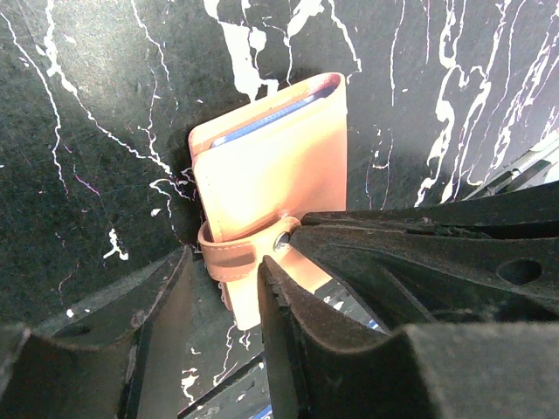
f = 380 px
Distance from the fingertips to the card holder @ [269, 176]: 1.4 inches.
